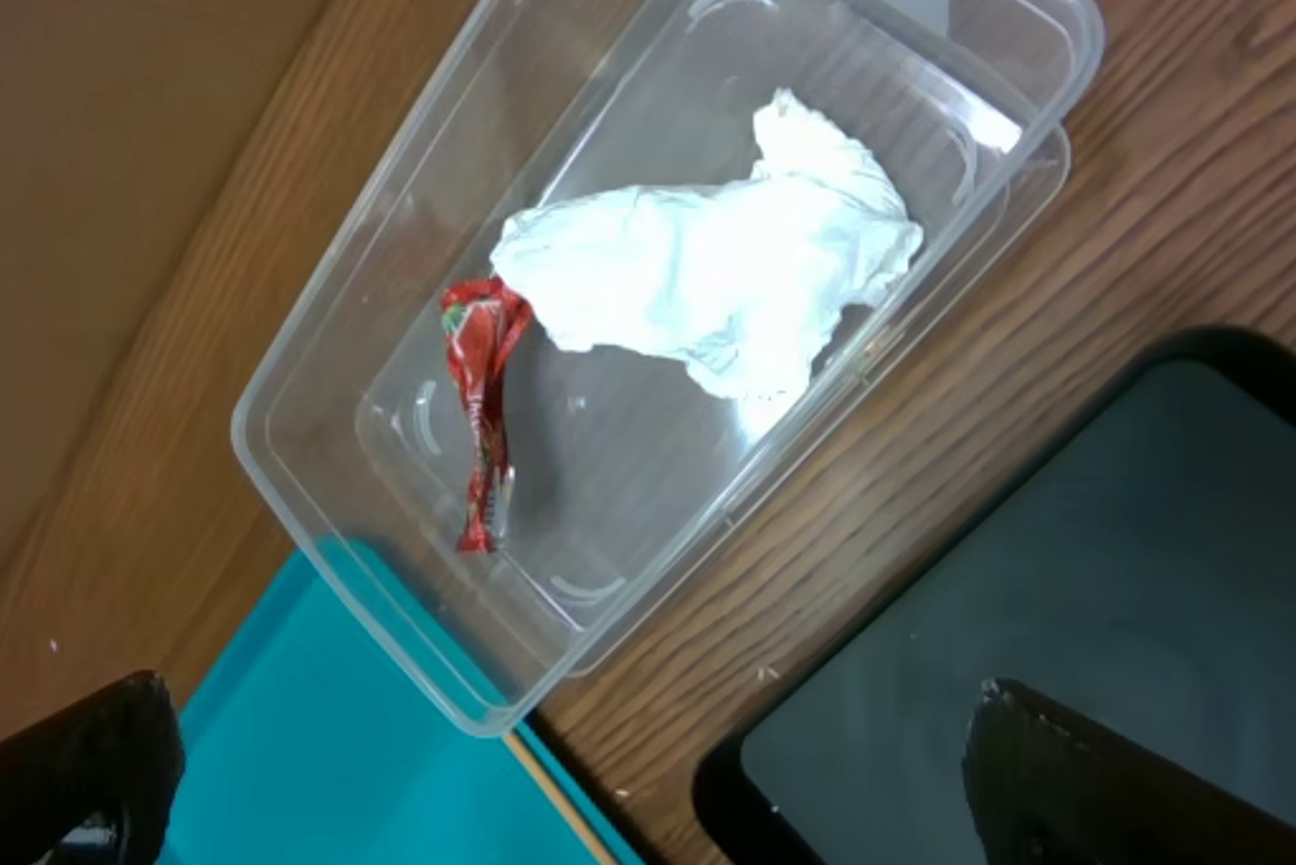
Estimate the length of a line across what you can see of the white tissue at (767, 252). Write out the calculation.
Actual size: about 15.9 cm
Opposite edges: (560, 349), (896, 193)
Size in pixels = sqrt((896 - 560)^2 + (349 - 193)^2) = 370 px
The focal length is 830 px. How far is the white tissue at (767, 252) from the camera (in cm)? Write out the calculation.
Depth = focal length * actual size / size in pixels = 830 * 15.9 / 370 = 35.7 cm
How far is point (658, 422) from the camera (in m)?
0.389
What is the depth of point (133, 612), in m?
0.567
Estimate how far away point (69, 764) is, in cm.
7.5
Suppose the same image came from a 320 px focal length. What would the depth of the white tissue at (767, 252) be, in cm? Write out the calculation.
Depth = focal length * actual size / size in pixels = 320 * 15.9 / 370 = 13.8 cm
